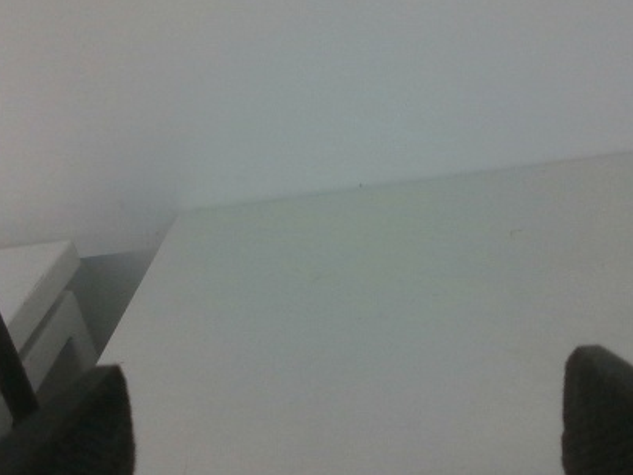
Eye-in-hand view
1. Which is the closer of the two, pixel x=278, y=337 or pixel x=5, y=129?
Pixel x=278, y=337.
2. Which is the closer of the two, pixel x=156, y=430 or pixel x=351, y=129?
Pixel x=156, y=430.
3. Which is the closer of the two, pixel x=445, y=467 or pixel x=417, y=109?
Pixel x=445, y=467.
4. distance pixel x=156, y=430 and pixel x=417, y=109
In metres, please.
About 0.354 m.
5. Pixel x=278, y=337 from pixel x=351, y=129, distance (metres)?
About 0.239 m.
